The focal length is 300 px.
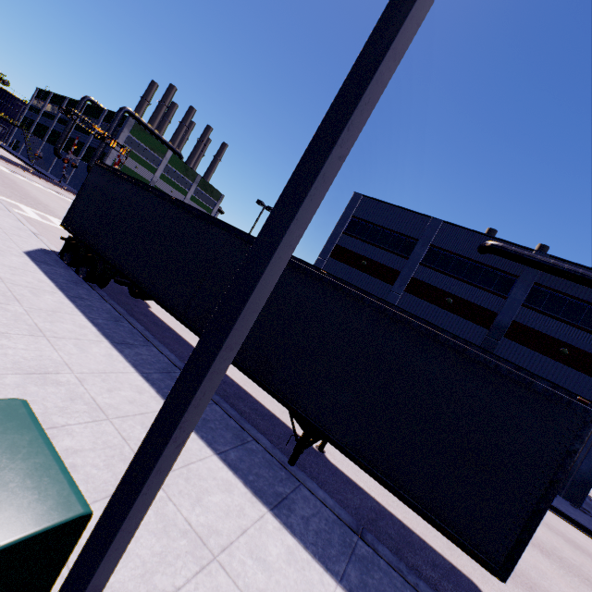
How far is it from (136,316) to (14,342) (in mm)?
5031

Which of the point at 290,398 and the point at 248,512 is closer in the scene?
the point at 248,512

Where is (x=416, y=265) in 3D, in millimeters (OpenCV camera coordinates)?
(10578, -2634, 25938)

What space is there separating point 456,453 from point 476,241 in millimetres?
24501

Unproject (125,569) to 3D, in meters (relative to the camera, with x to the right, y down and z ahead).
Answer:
(-1.62, 2.59, 2.81)

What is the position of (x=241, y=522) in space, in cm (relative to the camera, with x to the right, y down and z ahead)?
(-74, 308, 403)

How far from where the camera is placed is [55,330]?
19.8 ft

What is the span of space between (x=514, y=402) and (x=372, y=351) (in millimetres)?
2272

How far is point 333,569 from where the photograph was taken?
4094 mm

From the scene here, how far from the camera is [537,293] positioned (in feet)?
73.0

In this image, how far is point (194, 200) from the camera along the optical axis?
2547 inches

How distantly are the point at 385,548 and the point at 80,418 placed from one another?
17.5ft

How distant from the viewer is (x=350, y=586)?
156 inches

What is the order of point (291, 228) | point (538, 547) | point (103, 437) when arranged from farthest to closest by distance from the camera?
point (538, 547) > point (103, 437) > point (291, 228)

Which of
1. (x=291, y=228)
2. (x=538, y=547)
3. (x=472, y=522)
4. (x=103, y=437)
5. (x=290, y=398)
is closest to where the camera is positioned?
(x=291, y=228)

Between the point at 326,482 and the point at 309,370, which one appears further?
the point at 326,482

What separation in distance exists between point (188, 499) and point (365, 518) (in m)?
4.08

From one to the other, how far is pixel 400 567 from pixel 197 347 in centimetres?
561

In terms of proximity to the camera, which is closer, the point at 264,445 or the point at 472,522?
the point at 472,522

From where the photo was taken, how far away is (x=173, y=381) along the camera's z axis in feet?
21.8

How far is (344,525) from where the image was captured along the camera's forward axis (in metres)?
5.09

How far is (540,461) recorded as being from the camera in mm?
4301

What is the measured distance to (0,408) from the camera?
8.17 feet
